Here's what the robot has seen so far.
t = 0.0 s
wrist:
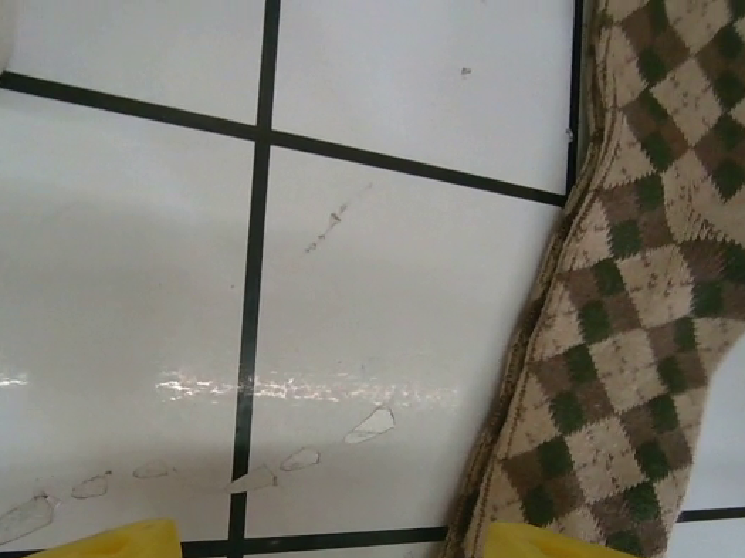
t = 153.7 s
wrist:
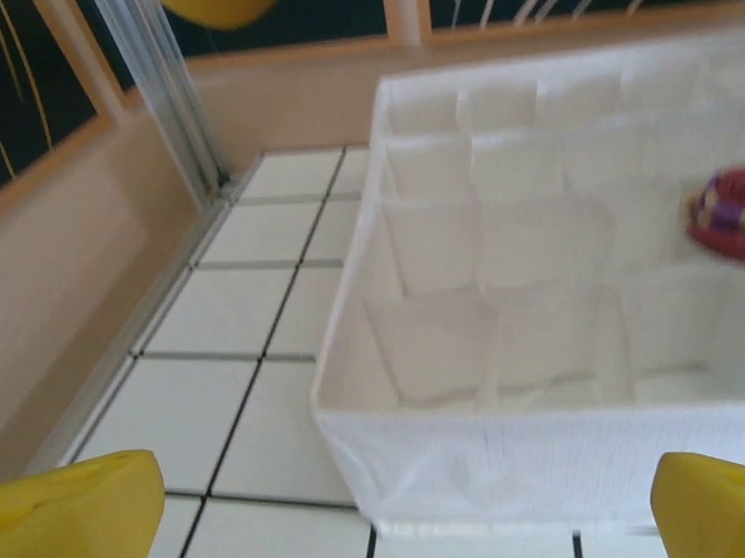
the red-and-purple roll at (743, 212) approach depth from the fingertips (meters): 0.159
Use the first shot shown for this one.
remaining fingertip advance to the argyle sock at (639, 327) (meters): 0.097
